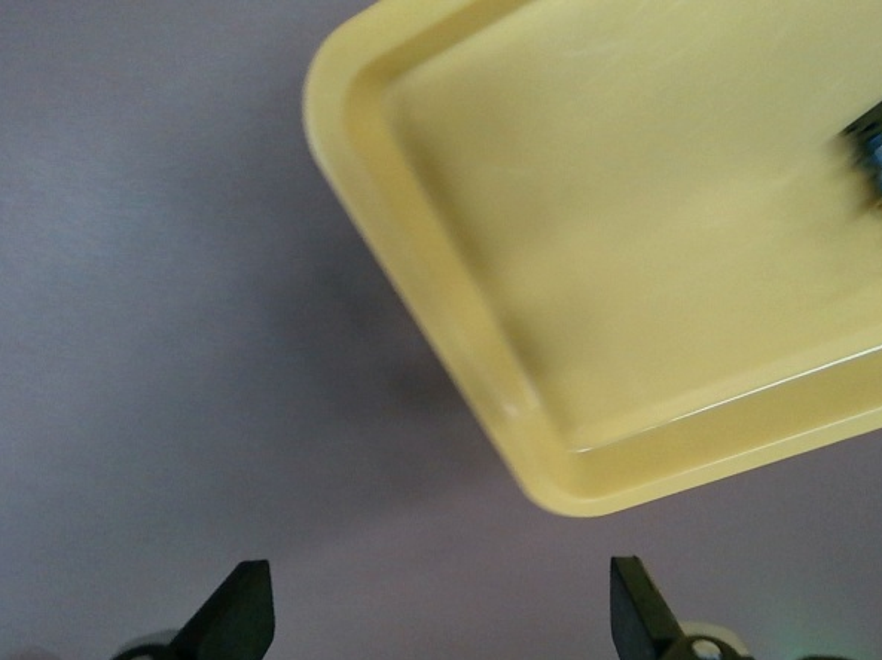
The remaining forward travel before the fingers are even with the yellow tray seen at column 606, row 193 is 4 in.
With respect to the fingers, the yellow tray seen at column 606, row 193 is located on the right.
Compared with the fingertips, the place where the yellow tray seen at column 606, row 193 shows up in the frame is higher.
